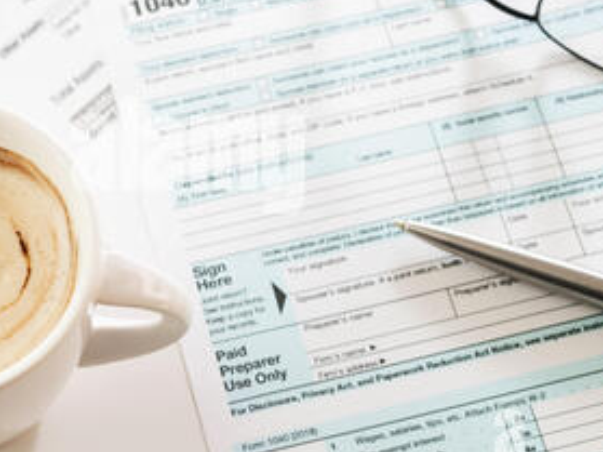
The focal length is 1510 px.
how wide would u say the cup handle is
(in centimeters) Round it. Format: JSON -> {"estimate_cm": 3}
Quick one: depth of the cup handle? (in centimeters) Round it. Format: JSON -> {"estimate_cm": 38}
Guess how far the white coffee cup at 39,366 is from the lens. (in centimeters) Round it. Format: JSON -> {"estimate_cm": 35}
